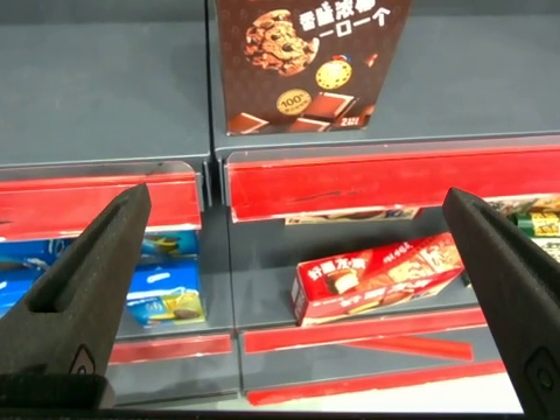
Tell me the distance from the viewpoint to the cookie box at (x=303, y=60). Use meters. approximately 0.203m
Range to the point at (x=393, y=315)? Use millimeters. approximately 612mm
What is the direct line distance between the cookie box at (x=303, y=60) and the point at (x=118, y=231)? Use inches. approximately 5.7in
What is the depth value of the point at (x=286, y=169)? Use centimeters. approximately 24.5cm
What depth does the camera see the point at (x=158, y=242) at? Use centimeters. approximately 57.3cm
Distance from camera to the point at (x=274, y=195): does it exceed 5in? yes
